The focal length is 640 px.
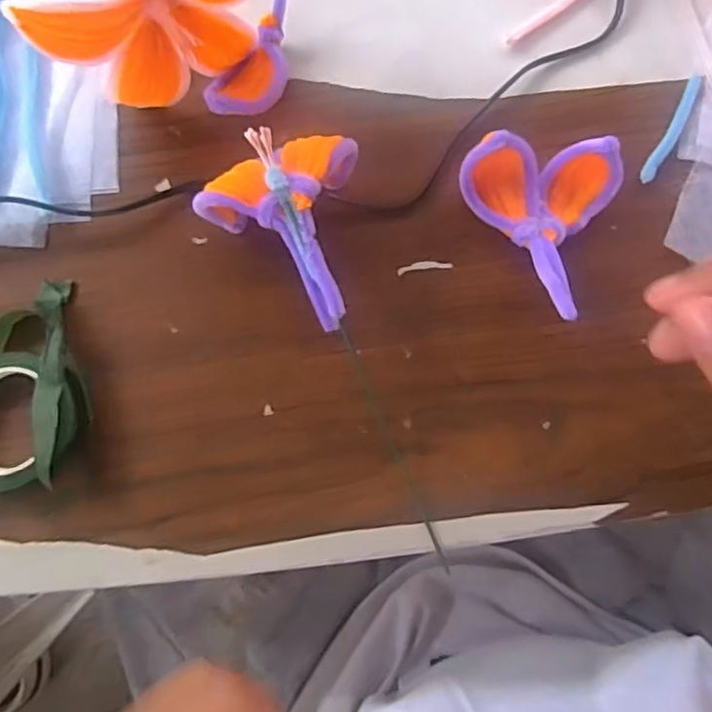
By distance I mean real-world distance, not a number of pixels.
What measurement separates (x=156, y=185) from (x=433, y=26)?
18.4 cm

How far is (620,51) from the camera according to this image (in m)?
0.341

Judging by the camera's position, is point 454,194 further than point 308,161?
Yes

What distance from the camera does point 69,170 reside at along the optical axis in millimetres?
335

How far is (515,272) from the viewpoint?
33.3cm

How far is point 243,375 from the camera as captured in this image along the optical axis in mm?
336

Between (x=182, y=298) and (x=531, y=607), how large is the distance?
0.353 meters

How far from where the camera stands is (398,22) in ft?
1.135

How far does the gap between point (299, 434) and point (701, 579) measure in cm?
33.9

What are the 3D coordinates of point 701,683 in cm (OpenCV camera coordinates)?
(17.2, 15.5, 34.5)

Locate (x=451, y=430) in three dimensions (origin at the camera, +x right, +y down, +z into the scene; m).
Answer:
(0.050, 0.034, 0.335)

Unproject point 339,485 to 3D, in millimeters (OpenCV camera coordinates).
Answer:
(-7, 59, 332)

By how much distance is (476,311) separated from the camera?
0.336 m

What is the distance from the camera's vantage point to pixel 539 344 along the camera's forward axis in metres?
0.331

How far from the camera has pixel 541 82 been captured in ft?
1.111

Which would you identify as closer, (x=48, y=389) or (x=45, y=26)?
(x=45, y=26)

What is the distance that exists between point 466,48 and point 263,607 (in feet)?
1.330

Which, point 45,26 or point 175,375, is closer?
point 45,26

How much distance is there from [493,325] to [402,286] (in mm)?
52

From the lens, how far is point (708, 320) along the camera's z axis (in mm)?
202

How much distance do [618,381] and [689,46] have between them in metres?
0.204
